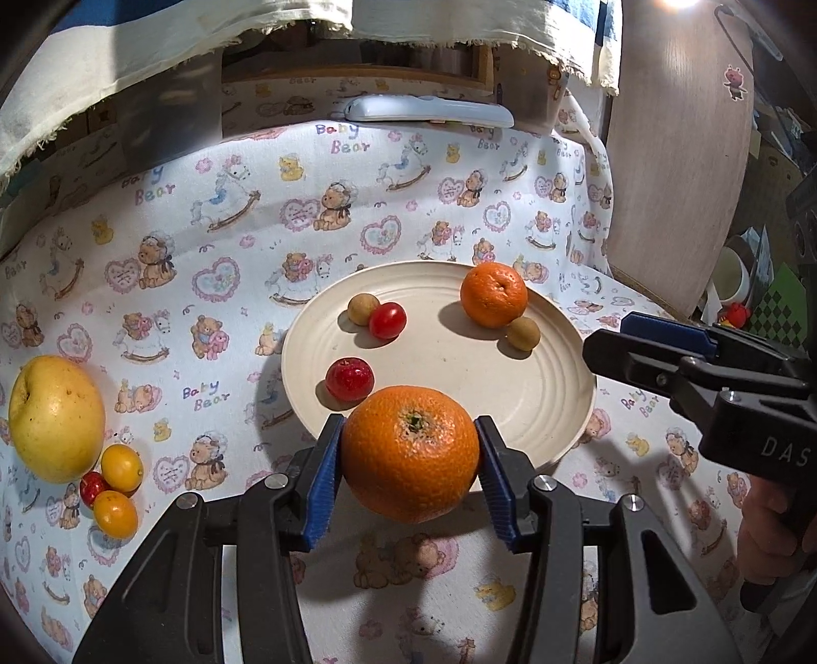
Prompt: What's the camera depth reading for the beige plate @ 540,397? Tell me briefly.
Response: From the viewpoint of this photo, the beige plate @ 540,397 is 18.4cm away.

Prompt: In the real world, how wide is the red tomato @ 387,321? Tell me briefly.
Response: The estimated width of the red tomato @ 387,321 is 2.7cm.

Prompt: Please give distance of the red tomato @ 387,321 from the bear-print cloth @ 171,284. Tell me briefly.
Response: The segment joining the red tomato @ 387,321 and the bear-print cloth @ 171,284 has a length of 15.4cm.

